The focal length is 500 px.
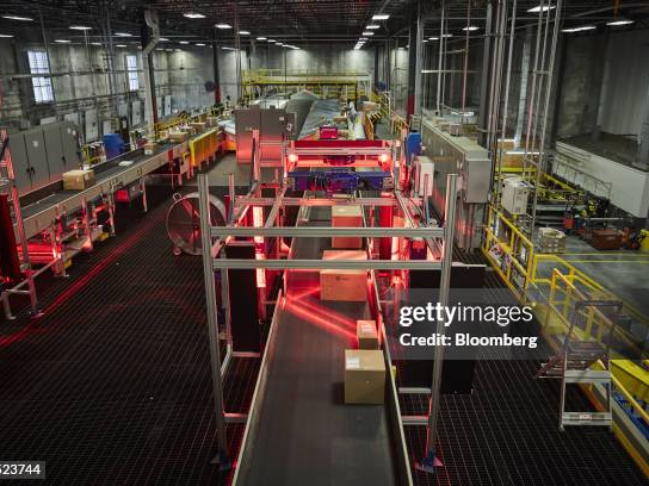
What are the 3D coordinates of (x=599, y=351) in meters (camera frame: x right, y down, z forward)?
(3.33, 1.32, 6.04)

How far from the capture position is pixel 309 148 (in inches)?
335

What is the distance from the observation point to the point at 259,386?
4.68 meters

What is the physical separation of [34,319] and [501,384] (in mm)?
7437

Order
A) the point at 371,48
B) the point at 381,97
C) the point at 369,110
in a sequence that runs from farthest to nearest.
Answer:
the point at 371,48 > the point at 381,97 > the point at 369,110

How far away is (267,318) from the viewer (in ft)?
27.2

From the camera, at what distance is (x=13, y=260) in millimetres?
7396

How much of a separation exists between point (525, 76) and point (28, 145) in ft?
76.1

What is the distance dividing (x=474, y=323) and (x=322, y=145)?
12.8 feet

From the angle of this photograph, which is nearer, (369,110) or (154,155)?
(154,155)

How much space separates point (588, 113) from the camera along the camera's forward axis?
23136 millimetres

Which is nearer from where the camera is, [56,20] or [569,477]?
[569,477]

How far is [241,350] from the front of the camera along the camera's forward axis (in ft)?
23.4

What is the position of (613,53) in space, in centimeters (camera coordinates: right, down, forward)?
(1240, -816, 2136)

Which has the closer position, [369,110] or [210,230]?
[210,230]

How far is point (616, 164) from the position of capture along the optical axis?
1688cm

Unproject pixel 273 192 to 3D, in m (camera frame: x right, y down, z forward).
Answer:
(-1.09, -1.09, 10.66)

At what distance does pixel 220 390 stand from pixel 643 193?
1532 centimetres

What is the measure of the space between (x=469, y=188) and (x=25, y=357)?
878 cm

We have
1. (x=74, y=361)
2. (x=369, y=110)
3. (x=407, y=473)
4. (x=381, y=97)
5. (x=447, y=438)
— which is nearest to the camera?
(x=407, y=473)

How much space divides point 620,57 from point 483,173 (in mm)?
14932

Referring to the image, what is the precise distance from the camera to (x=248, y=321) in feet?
22.7

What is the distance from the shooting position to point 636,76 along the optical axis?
64.3 feet
